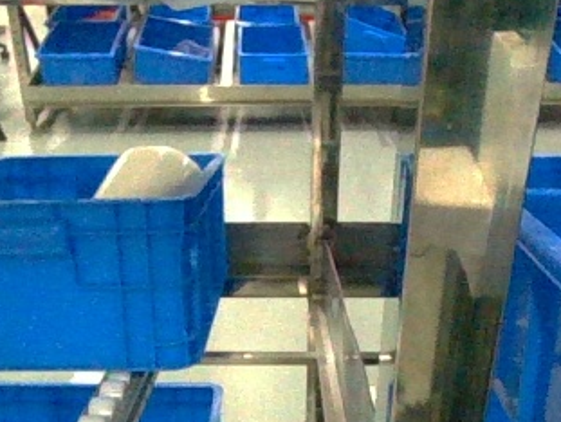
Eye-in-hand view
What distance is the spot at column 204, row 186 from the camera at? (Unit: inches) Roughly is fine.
29in
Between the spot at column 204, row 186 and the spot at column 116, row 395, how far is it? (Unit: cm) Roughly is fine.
22cm
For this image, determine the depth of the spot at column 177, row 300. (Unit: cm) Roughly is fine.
66cm
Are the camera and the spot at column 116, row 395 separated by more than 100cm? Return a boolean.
false
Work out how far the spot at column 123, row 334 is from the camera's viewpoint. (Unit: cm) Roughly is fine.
66cm
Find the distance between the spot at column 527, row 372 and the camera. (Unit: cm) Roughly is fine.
50cm
